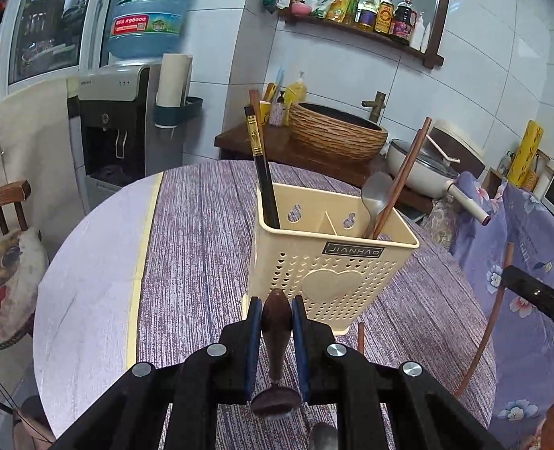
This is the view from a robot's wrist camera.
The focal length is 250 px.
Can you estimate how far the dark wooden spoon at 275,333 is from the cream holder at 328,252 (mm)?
91 millimeters

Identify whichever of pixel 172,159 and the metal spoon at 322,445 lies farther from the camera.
pixel 172,159

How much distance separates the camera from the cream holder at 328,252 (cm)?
18.1 centimeters

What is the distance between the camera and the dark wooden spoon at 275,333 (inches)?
4.1 inches

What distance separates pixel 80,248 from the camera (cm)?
28.6 centimeters

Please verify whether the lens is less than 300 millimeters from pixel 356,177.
no

